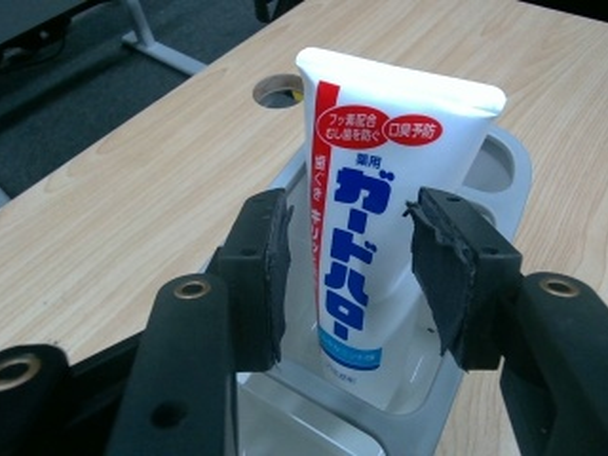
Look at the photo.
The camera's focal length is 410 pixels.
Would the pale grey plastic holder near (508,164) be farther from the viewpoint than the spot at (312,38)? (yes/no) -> No
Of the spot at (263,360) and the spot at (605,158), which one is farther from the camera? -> The spot at (605,158)
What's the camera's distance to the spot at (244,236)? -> 0.086 m
